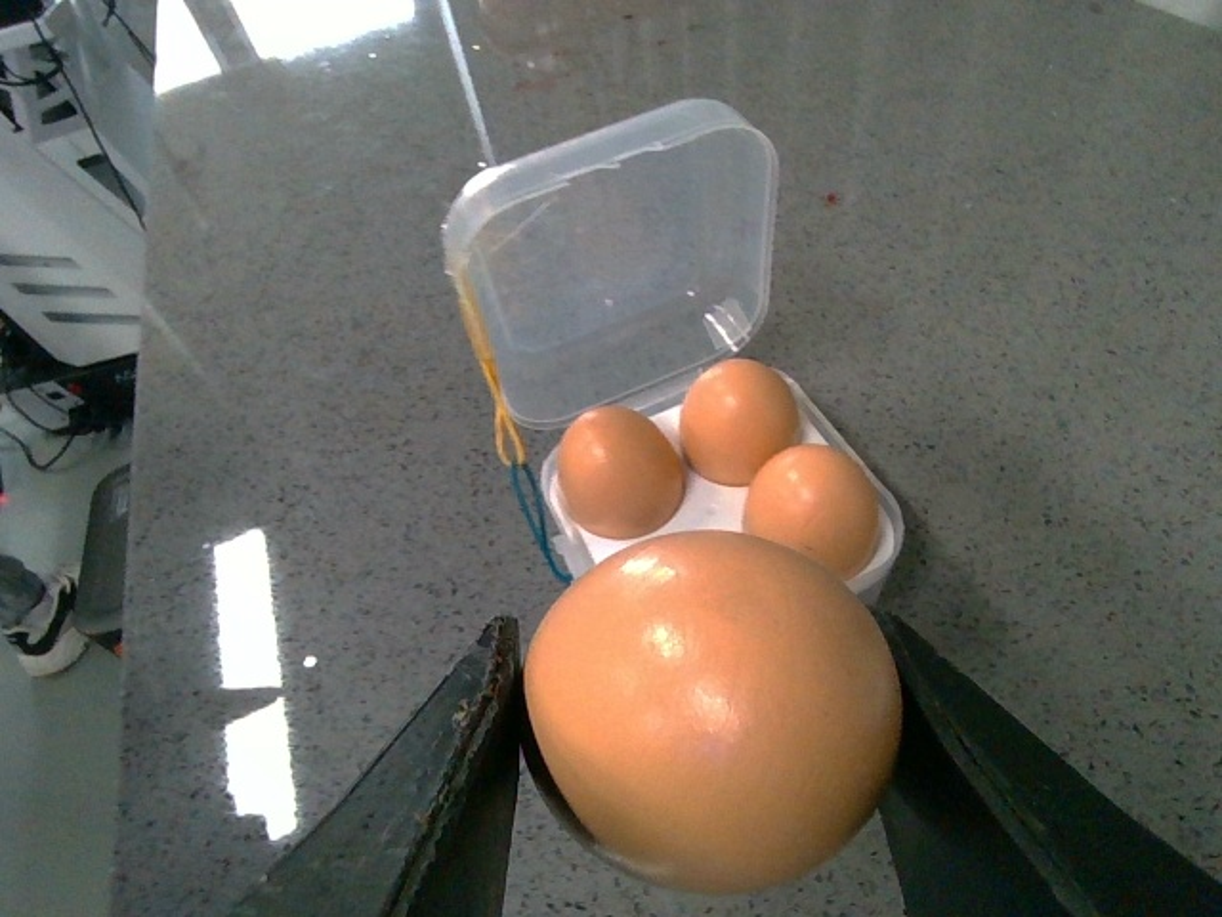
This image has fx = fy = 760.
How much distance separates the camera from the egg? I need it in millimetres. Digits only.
74

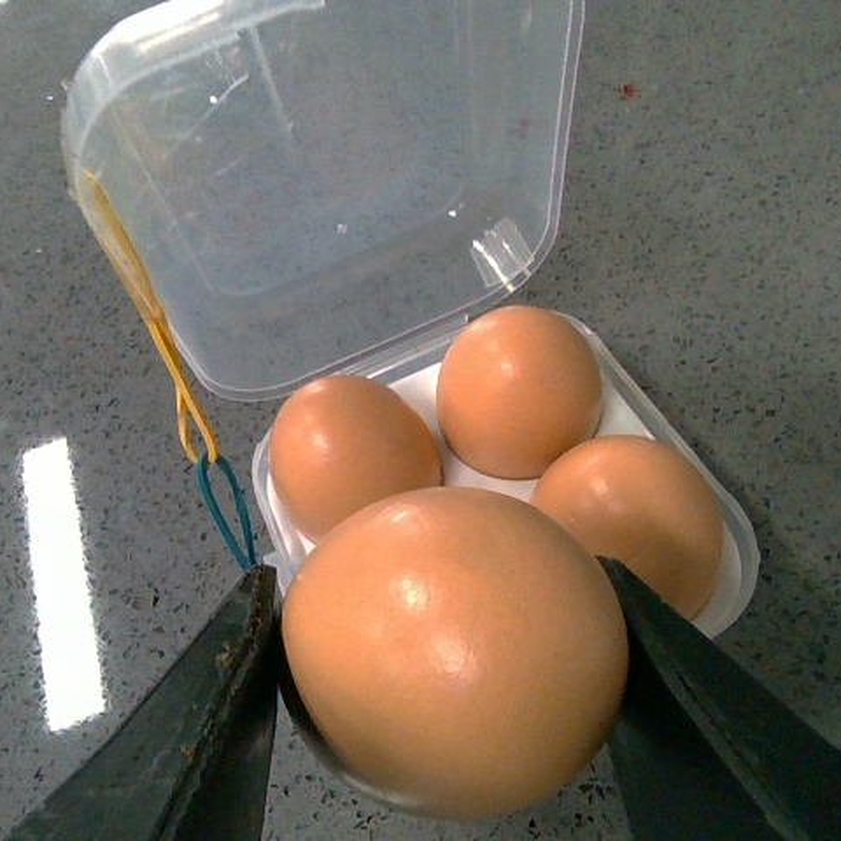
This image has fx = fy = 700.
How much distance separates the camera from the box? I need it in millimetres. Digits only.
143

